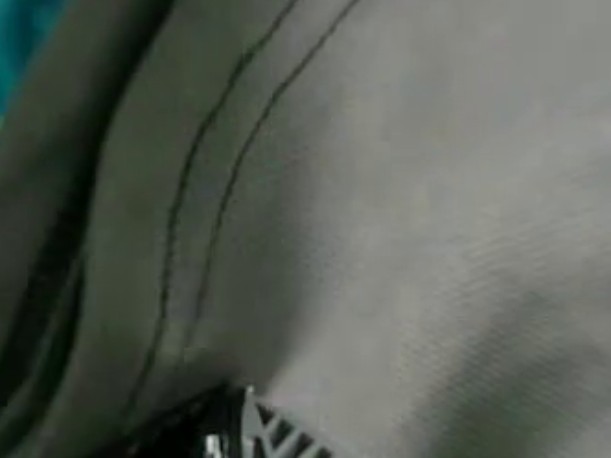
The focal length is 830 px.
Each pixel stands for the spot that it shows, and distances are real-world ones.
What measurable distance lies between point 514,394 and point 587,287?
22mm

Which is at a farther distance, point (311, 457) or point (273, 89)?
point (273, 89)

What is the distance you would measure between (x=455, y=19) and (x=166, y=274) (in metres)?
0.060

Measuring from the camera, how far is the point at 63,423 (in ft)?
0.415

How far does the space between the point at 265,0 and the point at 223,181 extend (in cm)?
2.8

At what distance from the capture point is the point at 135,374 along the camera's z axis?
0.427ft

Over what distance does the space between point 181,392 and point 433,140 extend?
2.27 inches

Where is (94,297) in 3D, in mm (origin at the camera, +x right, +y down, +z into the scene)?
(-32, 10, 126)

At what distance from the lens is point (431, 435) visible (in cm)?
14.6

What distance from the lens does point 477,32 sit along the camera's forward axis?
133 mm

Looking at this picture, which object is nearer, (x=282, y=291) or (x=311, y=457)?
(x=311, y=457)

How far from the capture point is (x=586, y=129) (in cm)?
13.9

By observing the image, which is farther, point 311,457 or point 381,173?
point 381,173

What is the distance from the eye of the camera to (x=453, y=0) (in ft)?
0.431

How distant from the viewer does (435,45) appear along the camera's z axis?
0.132 meters

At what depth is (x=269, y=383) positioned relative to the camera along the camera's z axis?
0.138 m

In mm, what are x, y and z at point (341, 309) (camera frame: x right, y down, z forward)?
(6, 13, 138)

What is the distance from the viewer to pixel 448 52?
0.435 feet

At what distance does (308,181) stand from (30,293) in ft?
0.156

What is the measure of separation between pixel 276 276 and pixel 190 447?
0.033m

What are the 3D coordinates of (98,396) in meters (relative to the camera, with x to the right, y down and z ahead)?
(-0.033, 0.026, 0.128)
